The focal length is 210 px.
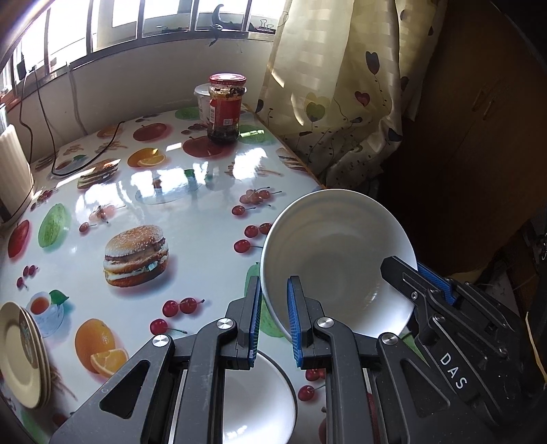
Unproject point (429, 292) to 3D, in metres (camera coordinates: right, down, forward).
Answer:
(0.093, 0.038, 0.095)

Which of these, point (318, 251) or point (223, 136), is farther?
point (223, 136)

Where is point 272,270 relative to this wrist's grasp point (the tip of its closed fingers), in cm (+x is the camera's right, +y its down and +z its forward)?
(0.0, -0.9, 0.0)

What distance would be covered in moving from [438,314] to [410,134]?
90.5 cm

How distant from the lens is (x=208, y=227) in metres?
0.27

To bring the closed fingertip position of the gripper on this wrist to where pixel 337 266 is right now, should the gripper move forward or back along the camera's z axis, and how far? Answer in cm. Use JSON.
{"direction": "forward", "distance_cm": 2.8}

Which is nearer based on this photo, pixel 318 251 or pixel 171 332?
pixel 318 251

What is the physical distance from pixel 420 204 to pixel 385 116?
489 mm

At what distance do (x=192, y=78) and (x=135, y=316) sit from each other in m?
0.56

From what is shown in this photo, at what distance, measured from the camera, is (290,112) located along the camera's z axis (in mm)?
480

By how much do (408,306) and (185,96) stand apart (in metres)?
0.64

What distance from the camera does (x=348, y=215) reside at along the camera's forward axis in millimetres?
150

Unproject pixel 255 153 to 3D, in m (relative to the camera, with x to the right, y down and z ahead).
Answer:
(-0.031, -0.143, 0.381)

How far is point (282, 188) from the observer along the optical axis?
33.2 centimetres

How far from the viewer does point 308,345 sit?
0.07 m

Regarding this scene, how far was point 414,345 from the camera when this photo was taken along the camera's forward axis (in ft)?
0.68

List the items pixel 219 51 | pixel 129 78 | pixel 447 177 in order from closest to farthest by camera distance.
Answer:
pixel 129 78, pixel 219 51, pixel 447 177

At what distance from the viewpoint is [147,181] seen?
29.3 centimetres

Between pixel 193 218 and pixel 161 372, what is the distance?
0.24 metres

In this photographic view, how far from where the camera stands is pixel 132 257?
21.8cm

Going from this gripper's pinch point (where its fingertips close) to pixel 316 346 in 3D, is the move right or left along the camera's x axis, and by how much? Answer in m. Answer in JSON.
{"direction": "right", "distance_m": 0.017}

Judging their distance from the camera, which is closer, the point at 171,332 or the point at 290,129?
the point at 171,332

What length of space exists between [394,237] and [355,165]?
42.9 cm

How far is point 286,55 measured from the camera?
15.11 inches

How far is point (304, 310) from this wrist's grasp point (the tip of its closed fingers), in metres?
0.05

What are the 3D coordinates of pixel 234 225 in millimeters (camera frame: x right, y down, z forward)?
(-50, -5, 276)

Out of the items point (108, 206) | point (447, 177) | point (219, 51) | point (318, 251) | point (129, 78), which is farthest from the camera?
point (447, 177)
